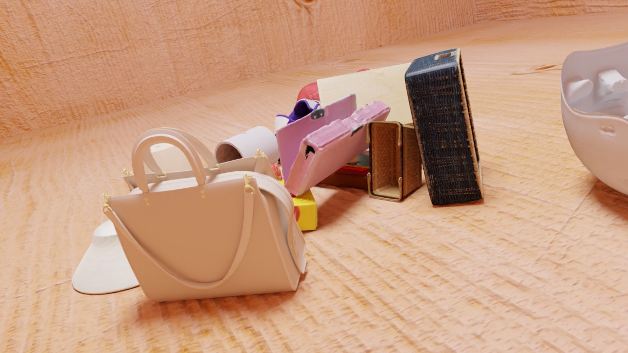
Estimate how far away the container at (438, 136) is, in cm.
70.1
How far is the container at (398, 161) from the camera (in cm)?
74.3
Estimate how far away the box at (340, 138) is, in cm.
75.7
